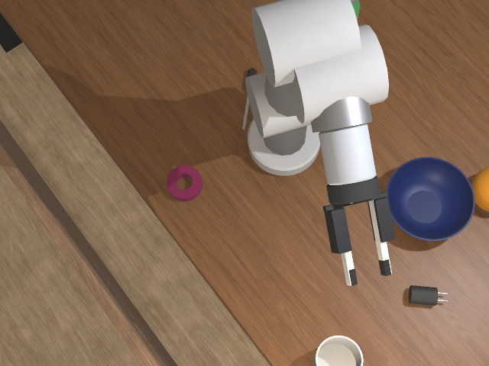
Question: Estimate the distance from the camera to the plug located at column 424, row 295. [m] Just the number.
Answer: 1.28

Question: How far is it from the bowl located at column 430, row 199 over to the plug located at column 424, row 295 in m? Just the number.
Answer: 0.19

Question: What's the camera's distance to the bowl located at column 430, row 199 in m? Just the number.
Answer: 1.37

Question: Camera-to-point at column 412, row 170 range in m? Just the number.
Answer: 1.36

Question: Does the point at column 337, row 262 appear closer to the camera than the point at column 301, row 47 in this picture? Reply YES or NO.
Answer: NO

